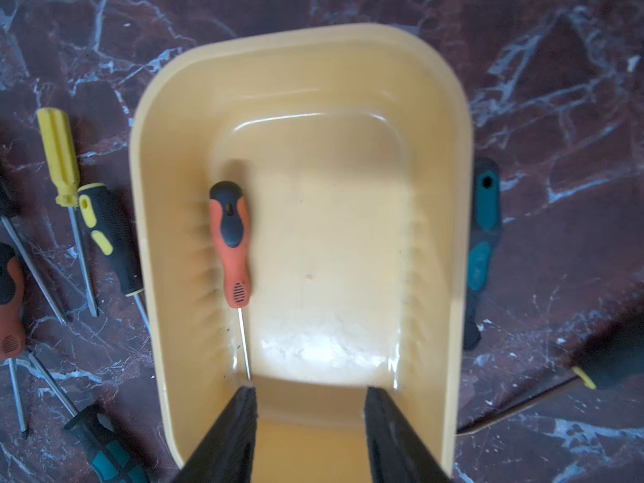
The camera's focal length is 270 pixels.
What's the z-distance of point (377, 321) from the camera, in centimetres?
About 20.0 centimetres.
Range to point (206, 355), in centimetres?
About 19.3 centimetres.
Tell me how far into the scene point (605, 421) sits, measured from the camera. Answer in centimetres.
About 19.6 centimetres.
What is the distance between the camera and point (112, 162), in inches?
About 8.2 inches.
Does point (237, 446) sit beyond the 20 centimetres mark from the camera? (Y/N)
N.
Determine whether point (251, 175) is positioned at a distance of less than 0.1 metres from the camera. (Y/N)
N.
